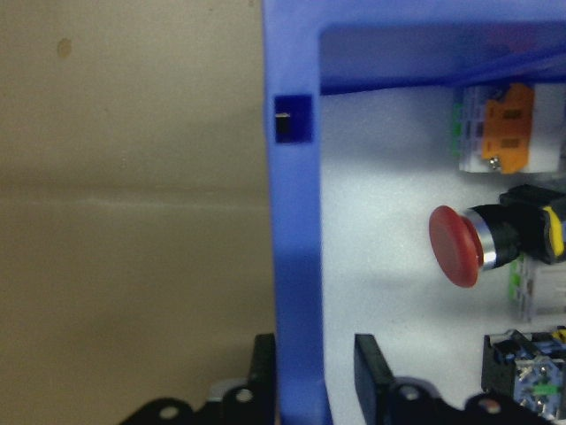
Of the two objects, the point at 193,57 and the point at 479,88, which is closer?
the point at 479,88

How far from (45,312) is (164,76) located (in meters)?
0.153

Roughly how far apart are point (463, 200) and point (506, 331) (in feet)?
0.268

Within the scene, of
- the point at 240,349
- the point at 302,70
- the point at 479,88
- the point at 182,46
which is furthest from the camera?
the point at 240,349

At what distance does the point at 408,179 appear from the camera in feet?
0.692

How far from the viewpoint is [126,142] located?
222mm

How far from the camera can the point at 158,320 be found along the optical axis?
243 mm

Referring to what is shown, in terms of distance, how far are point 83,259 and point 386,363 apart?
0.182m

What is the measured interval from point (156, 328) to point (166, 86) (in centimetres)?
13.9

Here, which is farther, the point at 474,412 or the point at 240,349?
the point at 240,349

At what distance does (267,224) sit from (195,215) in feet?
0.136

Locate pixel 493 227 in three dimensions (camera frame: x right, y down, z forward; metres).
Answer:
(0.094, 0.007, 0.187)

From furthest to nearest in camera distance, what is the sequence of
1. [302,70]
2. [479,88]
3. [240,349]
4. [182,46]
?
[240,349]
[182,46]
[479,88]
[302,70]

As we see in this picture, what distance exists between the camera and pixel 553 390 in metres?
0.200

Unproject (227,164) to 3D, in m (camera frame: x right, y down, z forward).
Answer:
(-0.033, -0.026, 0.227)

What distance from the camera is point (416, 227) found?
0.216 metres

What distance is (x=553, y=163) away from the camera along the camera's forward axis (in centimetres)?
18.9

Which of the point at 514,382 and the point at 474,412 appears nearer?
the point at 474,412

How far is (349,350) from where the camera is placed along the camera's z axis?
0.229m

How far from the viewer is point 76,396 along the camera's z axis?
0.251m

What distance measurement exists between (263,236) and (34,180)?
13.0 centimetres

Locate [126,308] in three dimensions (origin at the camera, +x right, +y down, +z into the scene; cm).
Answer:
(-9.5, 5.7, 24.1)

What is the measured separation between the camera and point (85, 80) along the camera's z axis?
21.6 cm
